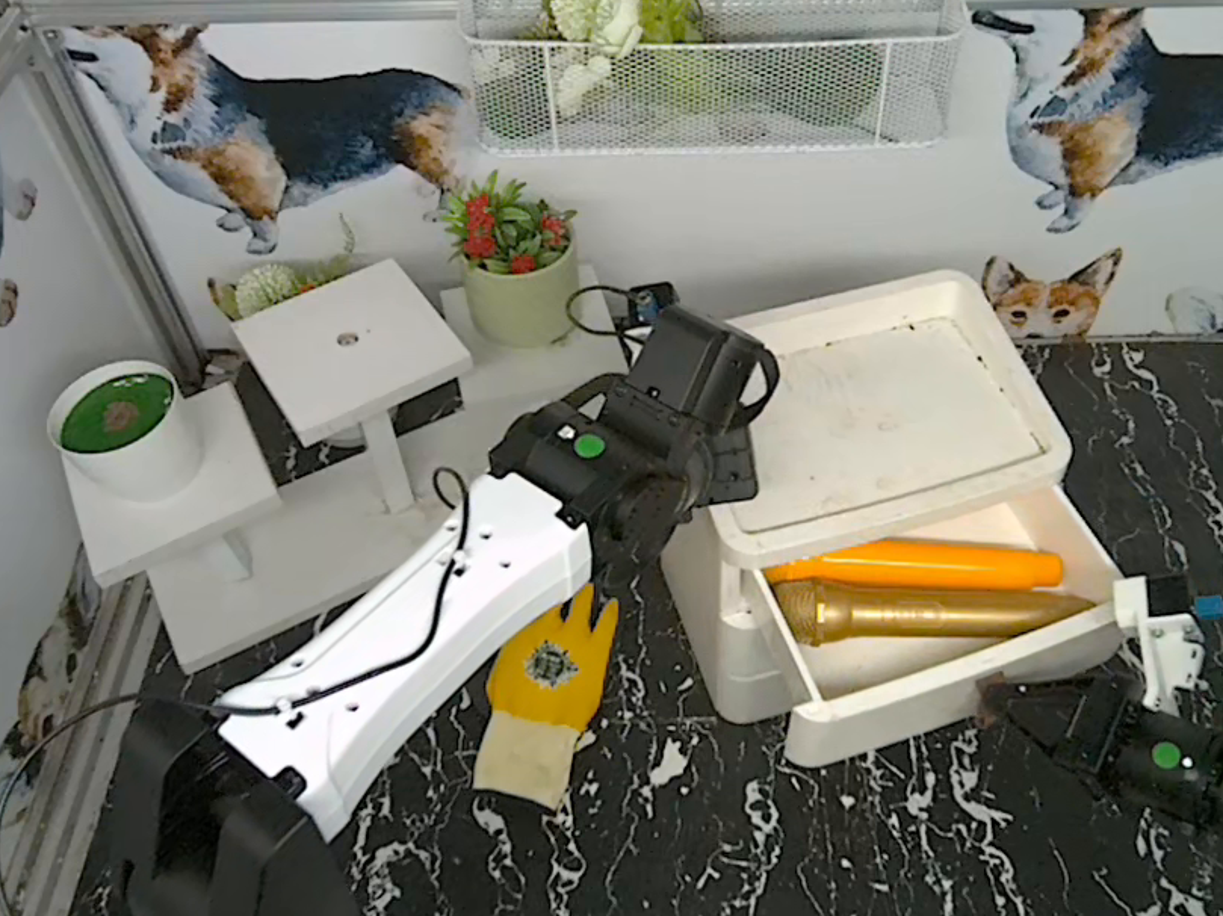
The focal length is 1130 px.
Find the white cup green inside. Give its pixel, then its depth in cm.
(129, 425), 86.9 cm
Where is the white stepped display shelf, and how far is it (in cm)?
(215, 555), 100.5 cm
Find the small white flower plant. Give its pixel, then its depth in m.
(260, 286), 1.069 m
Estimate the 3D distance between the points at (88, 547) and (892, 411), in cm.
63.5
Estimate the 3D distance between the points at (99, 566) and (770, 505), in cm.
52.1
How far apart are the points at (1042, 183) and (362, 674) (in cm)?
89.1
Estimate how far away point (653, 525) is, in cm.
59.3
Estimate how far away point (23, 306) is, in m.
0.951
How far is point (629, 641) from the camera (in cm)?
101.4
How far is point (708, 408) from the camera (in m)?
0.624
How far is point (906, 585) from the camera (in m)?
0.829
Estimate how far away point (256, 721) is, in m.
0.464
